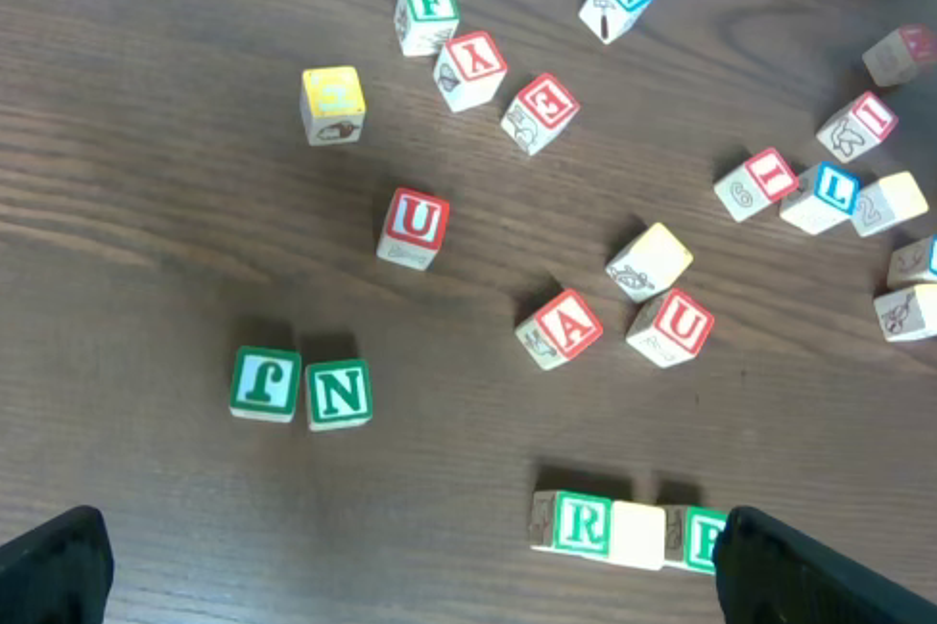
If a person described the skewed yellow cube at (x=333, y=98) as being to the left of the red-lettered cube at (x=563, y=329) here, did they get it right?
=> yes
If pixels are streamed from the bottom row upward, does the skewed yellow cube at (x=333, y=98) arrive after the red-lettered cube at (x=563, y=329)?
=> yes
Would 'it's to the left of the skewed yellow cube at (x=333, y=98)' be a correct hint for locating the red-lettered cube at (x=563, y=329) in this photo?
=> no
